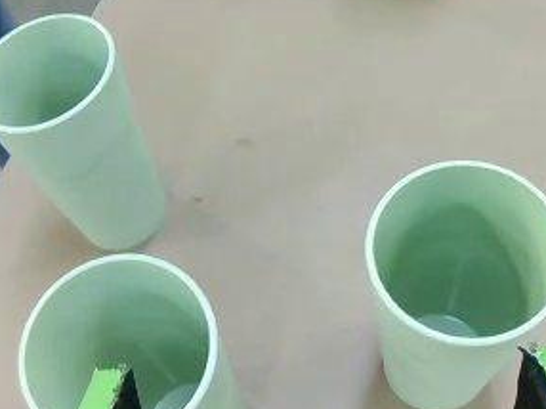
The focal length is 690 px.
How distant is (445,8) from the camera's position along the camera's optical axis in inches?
22.75

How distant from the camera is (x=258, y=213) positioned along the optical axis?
0.497m

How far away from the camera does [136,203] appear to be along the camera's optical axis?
45.8 centimetres

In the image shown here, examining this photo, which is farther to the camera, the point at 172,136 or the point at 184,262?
the point at 172,136

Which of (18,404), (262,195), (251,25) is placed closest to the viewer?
(18,404)

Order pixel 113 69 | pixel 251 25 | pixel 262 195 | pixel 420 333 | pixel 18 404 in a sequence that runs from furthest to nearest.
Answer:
pixel 251 25
pixel 262 195
pixel 18 404
pixel 113 69
pixel 420 333

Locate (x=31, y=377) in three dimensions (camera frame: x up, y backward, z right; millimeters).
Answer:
(-77, -286, -105)

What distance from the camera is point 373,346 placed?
17.14 inches

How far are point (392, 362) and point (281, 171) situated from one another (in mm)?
199

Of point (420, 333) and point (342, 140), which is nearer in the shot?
point (420, 333)

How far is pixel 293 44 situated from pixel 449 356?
0.361 m

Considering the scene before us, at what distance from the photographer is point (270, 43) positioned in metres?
0.581

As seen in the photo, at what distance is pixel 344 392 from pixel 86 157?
0.695 feet

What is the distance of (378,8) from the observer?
58.7cm

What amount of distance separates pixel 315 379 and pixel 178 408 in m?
0.088

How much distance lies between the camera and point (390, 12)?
22.89 inches

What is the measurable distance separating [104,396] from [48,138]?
0.853 feet

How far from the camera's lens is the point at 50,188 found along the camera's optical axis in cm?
41.4

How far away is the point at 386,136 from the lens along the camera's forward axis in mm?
516

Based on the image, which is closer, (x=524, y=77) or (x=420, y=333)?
(x=420, y=333)

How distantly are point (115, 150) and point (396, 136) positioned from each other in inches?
8.55

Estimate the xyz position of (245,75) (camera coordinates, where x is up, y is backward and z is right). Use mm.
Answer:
(106, -566, -23)

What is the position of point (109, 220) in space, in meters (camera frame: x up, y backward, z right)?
(-0.011, -0.457, -0.109)
